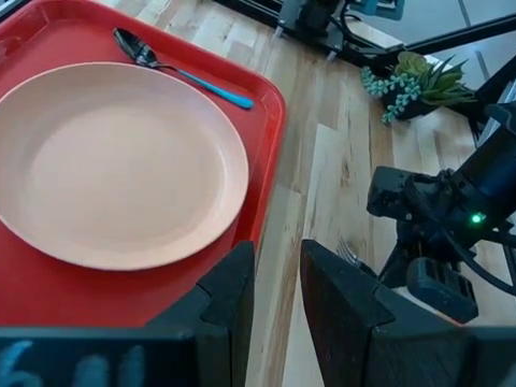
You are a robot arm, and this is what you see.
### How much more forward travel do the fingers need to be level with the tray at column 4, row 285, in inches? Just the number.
5.6

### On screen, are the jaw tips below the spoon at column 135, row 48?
Yep.

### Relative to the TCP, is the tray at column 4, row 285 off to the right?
Nope.

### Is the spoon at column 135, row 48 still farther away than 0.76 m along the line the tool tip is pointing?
Nope.

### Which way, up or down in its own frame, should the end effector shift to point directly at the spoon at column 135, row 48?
up

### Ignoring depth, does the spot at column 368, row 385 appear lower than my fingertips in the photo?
Yep.

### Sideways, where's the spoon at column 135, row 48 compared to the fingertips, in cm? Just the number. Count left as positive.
+16.2

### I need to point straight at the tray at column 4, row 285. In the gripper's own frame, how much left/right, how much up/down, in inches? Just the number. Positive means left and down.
+8.3, +4.3

